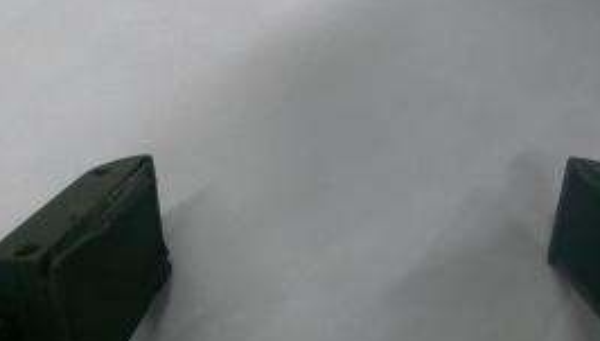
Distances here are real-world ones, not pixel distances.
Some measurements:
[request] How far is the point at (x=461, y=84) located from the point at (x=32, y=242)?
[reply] 9.8 cm
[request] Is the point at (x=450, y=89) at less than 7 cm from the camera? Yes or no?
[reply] no
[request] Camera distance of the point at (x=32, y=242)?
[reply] 6.4 cm
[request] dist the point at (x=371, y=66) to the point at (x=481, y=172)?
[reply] 3.8 cm
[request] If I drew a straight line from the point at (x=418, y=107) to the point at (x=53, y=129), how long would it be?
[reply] 8.6 cm
